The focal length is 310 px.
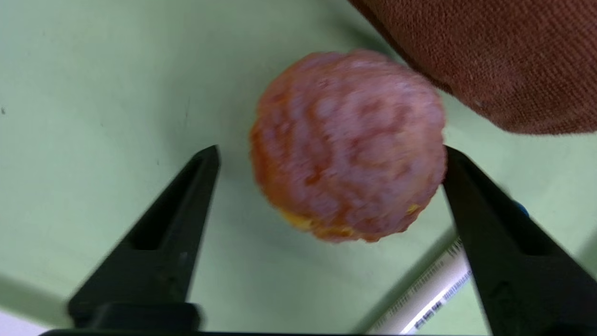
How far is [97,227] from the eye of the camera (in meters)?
0.150

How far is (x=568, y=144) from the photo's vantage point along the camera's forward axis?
15.3 cm

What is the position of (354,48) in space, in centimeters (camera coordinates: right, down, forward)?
(2.5, -5.3, 13.6)

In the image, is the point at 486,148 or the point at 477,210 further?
the point at 486,148

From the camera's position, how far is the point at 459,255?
5.87 inches

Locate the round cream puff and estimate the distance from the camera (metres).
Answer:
(349, 144), 0.089 metres

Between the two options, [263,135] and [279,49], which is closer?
[263,135]

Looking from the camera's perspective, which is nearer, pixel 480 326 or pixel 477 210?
pixel 477 210

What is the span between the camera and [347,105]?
0.294 feet

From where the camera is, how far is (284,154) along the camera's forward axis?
9.6 cm

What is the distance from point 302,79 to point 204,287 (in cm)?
12.4

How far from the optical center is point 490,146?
5.94 inches

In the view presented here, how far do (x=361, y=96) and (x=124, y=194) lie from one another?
4.77 inches

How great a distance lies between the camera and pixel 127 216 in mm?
149

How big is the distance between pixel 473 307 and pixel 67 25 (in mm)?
244

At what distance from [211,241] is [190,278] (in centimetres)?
6.6

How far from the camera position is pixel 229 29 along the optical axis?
0.432 feet

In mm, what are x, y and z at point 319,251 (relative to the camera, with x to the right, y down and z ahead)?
(11, 43, 159)
